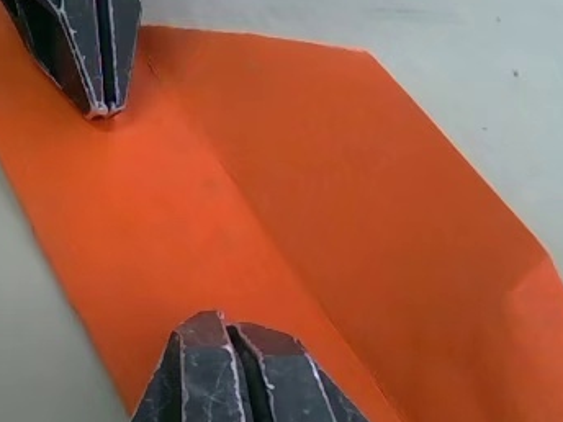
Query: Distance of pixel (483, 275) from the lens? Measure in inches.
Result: 4.8 inches.
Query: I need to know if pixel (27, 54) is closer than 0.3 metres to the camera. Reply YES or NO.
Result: YES.
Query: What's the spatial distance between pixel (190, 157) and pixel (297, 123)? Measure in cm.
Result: It's about 2.3 centimetres.
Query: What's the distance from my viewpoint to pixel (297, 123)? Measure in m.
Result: It's about 0.135 metres away.
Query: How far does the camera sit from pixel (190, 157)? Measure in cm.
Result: 12.8 centimetres.
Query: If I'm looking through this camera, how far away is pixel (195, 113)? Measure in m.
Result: Maybe 0.133 metres.
